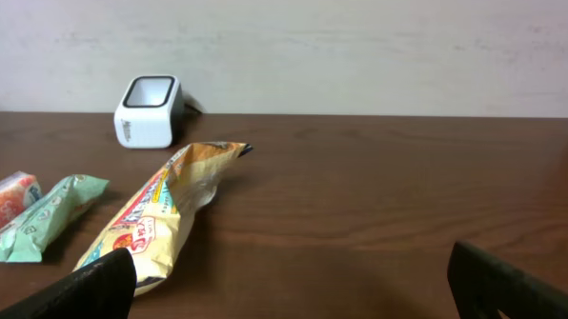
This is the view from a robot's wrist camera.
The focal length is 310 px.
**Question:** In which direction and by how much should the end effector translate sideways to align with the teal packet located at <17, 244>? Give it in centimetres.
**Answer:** Around 25.1 centimetres to the left.

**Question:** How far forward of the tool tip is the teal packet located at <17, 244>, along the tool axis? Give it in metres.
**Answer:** Approximately 0.155 metres.

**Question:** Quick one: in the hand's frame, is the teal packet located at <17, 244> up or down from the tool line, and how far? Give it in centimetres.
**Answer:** You'd move 11.8 centimetres down.

